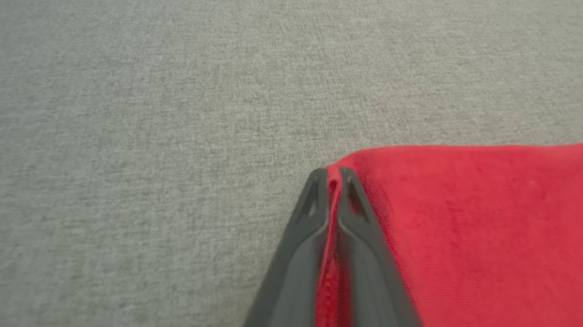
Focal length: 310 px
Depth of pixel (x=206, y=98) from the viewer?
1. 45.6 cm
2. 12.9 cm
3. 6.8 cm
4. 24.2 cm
2. 12.9 cm
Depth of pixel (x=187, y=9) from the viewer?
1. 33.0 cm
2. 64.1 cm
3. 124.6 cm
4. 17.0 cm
4. 17.0 cm
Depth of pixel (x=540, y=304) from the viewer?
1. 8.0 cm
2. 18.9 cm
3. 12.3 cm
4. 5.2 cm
1. 8.0 cm
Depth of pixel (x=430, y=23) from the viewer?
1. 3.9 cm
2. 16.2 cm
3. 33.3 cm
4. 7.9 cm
2. 16.2 cm
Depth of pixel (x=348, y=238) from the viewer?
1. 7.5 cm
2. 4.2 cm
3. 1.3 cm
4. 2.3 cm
1. 7.5 cm
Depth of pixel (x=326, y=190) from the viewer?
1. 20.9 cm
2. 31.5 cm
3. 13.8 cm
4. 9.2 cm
4. 9.2 cm
